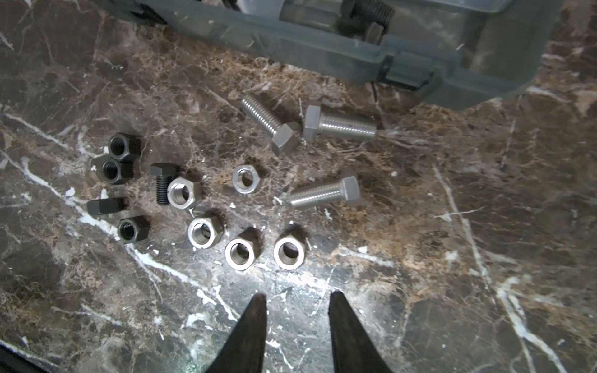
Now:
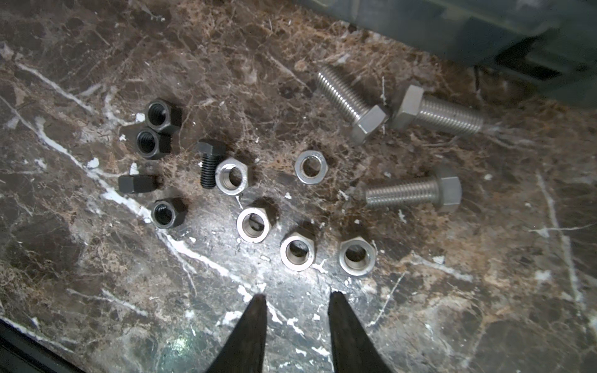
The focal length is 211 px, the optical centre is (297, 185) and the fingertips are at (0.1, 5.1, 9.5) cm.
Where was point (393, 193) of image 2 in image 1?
[310, 195]
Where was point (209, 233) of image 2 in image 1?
[169, 244]
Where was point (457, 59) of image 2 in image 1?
[351, 79]
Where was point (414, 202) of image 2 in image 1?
[332, 201]
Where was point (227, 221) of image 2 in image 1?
[183, 232]
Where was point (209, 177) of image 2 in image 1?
[163, 195]
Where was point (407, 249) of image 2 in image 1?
[335, 242]
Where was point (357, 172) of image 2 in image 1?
[287, 180]
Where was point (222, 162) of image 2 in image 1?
[172, 181]
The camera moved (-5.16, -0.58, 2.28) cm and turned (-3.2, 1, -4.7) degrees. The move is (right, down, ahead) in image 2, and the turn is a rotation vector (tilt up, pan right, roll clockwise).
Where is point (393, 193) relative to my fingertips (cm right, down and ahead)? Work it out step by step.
In image 1: (310, 195)
Lens distortion: small
Corrected for the turn = (310, 195) rotated by (3.2, -1, 4.7) degrees = (306, 184)
Shift in x = 306 - 393 = -87 px
Pixels from centre = 306 - 297 = 9 px
Depth = (focal length · move right - pixels from centre · move ahead) / shift = (211 · (-5.16) - 9 · 2.28) / (-87) = (-1088.76 - 20.52) / (-87) = -1109.28 / (-87) = 12.8 cm
Right of the camera = (x - centre x) · depth / focal length = (393 - 297) · 12.8 / 211 = 5.8 cm
Down from the camera = (y - centre y) · depth / focal length = (193 - 185) · 12.8 / 211 = 0.5 cm
From the fingertips = (right, down, depth) - fingertips = (5.8, 0.5, 12.8) - (0.1, 5.1, 9.5) = (5.7, -4.6, 3.3) cm
Between the fingers? no
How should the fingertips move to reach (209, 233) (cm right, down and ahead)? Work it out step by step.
In image 1: (169, 244)
Lens distortion: small
Corrected for the turn = (169, 244) rotated by (3.2, -1, 4.7) degrees = (162, 221)
Shift in x = 162 - 209 = -47 px
Pixels from centre = 162 - 297 = -135 px
Depth = (focal length · move right - pixels from centre · move ahead) / shift = (211 · (-5.16) - (-135) · 2.28) / (-47) = (-1088.76 - (-307.8)) / (-47) = -780.96 / (-47) = 16.6 cm
Right of the camera ≈ -7.0 cm
Down from the camera ≈ 3.5 cm
From the fingertips = (right, down, depth) - fingertips = (-7.0, 3.5, 16.6) - (0.1, 5.1, 9.5) = (-7.1, -1.6, 7.1) cm
Between the fingers? no
